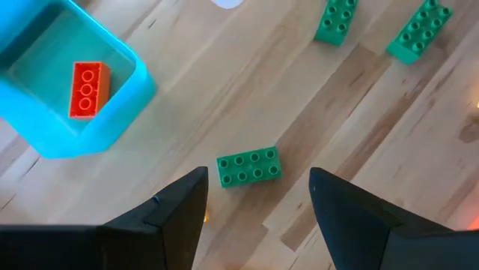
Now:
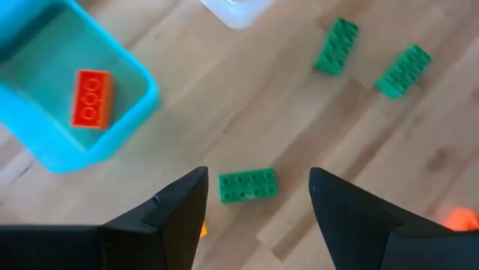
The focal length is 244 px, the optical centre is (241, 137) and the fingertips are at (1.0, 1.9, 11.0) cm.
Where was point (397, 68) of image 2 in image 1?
[409, 27]
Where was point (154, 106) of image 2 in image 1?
[149, 92]
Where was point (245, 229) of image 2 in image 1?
[250, 215]
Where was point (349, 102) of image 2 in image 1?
[356, 71]
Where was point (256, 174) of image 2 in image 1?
[256, 153]
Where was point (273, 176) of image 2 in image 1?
[275, 155]
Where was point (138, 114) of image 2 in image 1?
[129, 99]
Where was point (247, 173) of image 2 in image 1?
[247, 153]
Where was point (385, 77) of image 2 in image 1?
[397, 39]
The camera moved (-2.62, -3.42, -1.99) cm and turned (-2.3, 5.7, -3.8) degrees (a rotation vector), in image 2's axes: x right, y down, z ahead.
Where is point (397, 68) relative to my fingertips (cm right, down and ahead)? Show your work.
In image 1: (409, 27)
Lens distortion: small
Corrected for the turn = (409, 27) rotated by (2.3, -5.7, 3.8) degrees = (385, 32)
Disparity in y = 32 - 68 = -36 px
Pixels from centre = 32 - 137 = -105 px
Depth = (focal length * move down - pixels from centre * move ahead) / disparity = (244 * (-3.42) - (-105) * (-1.99)) / (-36) = (-834.48 - 208.95) / (-36) = -1043.43 / (-36) = 29.0 cm
Right of the camera: about 18.9 cm
Down from the camera: about -8.3 cm
From the fingertips = (right, down, depth) - fingertips = (18.9, -8.3, 29.0) - (1.0, 1.9, 11.0) = (17.9, -10.2, 18.0) cm
Between the fingers? no
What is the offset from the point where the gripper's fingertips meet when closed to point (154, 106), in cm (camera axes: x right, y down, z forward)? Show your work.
In image 1: (149, 92)
Lens distortion: small
Corrected for the turn = (149, 92) rotated by (2.3, -5.7, 3.8) degrees = (123, 72)
Disparity in y = 72 - 106 = -34 px
Pixels from centre = 72 - 137 = -65 px
Depth = (focal length * move down - pixels from centre * move ahead) / disparity = (244 * (-3.42) - (-65) * (-1.99)) / (-34) = (-834.48 - 129.35) / (-34) = -963.83 / (-34) = 28.3 cm
Right of the camera = (x - centre x) * depth / focal length = (154 - 241) * 28.3 / 244 = -10.1 cm
Down from the camera = (y - centre y) * depth / focal length = (106 - 137) * 28.3 / 244 = -3.6 cm
From the fingertips = (right, down, depth) - fingertips = (-10.1, -3.6, 28.3) - (1.0, 1.9, 11.0) = (-11.1, -5.5, 17.3) cm
Between the fingers? no
